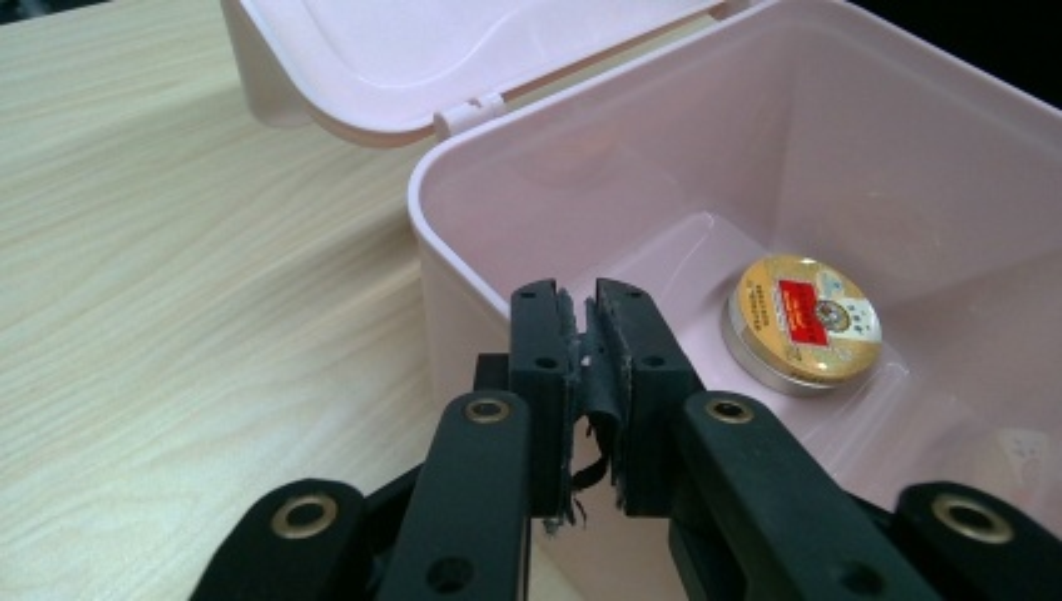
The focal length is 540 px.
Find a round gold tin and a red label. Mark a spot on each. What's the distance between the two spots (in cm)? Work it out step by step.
Round gold tin: pixel (802, 329), depth: about 24.6 cm
Red label: pixel (797, 291), depth: about 25.8 cm
Offset across the image: about 1.8 cm
Depth offset = 25.8 - 24.6 = 1.2 cm
Total distance = sqrt(offset across the image^2 + depth offset^2) = sqrt(1.8^2 + 1.2^2) = 2.2 cm
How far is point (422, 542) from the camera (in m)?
0.052
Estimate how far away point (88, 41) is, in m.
0.350
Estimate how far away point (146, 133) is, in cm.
30.9
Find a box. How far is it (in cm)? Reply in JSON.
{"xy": [797, 133], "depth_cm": 26.0}
